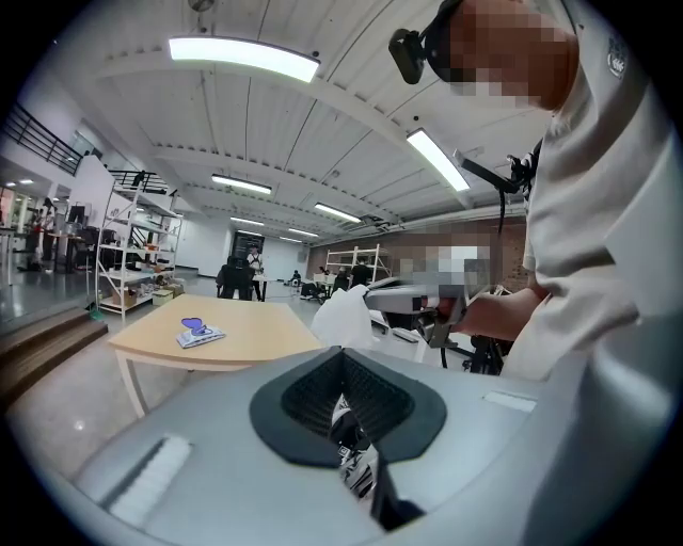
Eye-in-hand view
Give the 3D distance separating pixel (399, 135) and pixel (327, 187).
about 203 centimetres
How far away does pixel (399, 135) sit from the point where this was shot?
about 146 centimetres
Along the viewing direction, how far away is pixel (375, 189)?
about 306 centimetres
